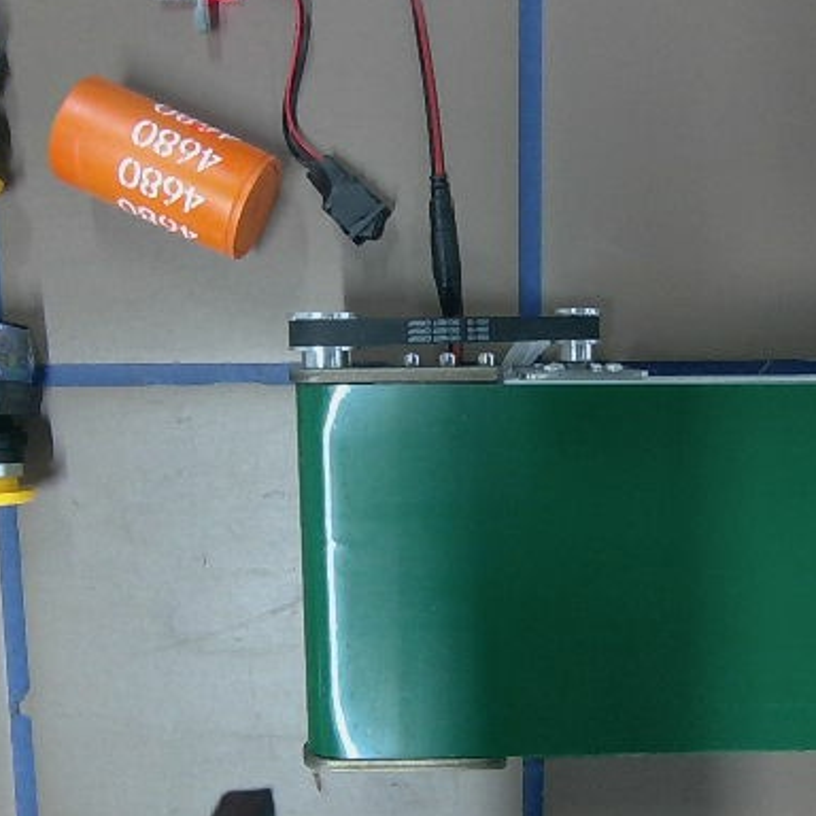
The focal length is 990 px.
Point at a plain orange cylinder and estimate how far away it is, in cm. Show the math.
Pixel: (120, 145)
Edges: (138, 217), (185, 115)
Size in pixels = √((185 - 138)² + (217 - 115)²) = 112 px
Real size ≈ 4.5 cm
Depth = focal length × real size / size in pixels = 990 × 4.5 / 112 = 39.8 cm
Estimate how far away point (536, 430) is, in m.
0.374
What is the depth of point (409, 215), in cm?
43.1
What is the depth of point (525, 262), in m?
0.434
